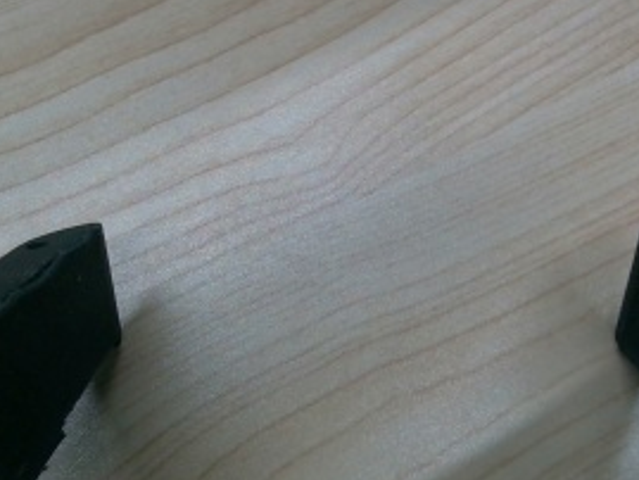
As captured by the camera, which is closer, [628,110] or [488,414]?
[488,414]

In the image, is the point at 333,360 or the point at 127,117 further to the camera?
the point at 127,117

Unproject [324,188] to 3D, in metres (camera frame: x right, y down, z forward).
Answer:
(0.001, -0.011, 0.109)

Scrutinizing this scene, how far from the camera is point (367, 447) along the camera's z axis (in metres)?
0.088

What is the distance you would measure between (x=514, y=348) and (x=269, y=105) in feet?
0.239

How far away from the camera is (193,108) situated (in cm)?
11.7

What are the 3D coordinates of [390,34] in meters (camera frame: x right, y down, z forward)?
(0.017, -0.050, 0.126)

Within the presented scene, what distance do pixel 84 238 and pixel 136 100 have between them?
50mm

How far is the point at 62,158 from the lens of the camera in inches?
4.42

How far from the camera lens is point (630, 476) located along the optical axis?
0.281 feet

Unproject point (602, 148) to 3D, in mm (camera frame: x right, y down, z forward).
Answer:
(62, -20, 112)

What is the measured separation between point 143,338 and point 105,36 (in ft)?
0.246

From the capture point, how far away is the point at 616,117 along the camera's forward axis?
11.6 centimetres

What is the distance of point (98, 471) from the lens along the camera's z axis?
8.7 cm

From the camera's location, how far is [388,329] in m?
0.097

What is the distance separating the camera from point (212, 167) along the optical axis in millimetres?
111

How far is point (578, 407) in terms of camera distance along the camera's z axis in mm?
90

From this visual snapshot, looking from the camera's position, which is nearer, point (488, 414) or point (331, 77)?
point (488, 414)

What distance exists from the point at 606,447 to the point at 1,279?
0.099 meters

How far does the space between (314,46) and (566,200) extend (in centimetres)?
6.7

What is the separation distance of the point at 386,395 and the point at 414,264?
2.6cm
